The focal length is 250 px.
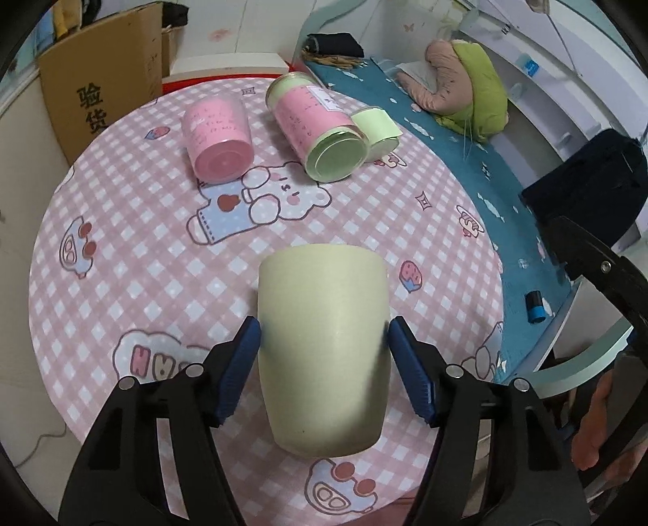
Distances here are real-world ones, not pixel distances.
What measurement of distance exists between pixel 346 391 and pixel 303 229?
0.149m

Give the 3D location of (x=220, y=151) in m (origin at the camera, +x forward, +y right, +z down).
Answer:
(0.176, -0.084, -0.088)

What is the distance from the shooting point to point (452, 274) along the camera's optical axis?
24.4cm

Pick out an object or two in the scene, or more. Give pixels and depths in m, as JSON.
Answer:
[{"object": "checked table", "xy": [142, 243], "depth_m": 0.165}, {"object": "pale yellow cup", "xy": [324, 344], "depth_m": 0.098}]

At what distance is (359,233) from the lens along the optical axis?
0.756ft

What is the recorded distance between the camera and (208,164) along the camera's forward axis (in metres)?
0.181

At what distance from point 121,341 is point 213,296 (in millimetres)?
84

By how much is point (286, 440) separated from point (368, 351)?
57mm

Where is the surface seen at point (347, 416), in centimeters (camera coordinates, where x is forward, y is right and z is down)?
(9.0, 1.0, 6.6)

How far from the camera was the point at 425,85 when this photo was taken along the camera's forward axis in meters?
1.104

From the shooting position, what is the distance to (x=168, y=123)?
0.231 metres

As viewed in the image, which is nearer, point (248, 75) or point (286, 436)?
point (286, 436)

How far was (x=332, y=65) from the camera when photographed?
42.77 inches

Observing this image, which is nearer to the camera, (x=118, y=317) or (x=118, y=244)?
(x=118, y=317)

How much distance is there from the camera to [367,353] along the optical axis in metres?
0.102

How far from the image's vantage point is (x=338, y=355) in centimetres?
9.7

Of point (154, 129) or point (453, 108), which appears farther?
point (453, 108)

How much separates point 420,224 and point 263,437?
0.254m
